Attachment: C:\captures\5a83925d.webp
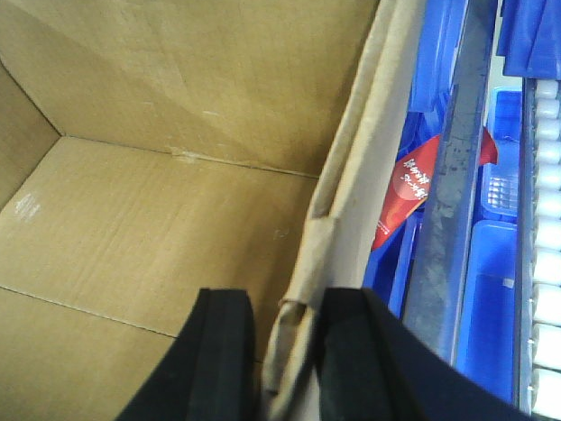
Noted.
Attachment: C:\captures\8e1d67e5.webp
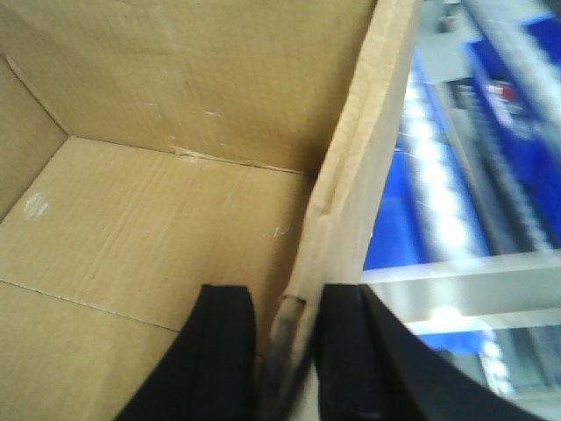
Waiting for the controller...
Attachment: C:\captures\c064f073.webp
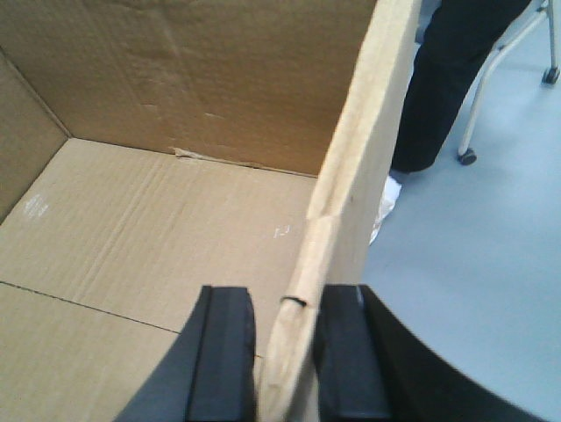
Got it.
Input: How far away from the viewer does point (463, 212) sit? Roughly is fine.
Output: 106 centimetres
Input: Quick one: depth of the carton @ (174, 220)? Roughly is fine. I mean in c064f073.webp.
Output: 35 centimetres
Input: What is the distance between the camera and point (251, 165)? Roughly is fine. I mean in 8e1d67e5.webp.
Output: 36 centimetres
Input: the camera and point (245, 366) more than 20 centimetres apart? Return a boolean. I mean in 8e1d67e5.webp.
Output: False
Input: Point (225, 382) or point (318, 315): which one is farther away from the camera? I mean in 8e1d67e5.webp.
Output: Point (318, 315)
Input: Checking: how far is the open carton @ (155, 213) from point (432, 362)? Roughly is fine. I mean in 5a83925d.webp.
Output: 31 centimetres
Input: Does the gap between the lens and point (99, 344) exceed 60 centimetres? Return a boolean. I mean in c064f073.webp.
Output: False
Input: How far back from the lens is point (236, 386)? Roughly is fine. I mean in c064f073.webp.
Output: 7 centimetres
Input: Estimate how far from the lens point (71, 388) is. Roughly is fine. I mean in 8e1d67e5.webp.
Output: 28 centimetres
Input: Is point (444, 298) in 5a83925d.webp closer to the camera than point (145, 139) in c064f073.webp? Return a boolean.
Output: True
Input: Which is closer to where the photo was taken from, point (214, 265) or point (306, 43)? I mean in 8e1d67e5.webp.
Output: Point (306, 43)
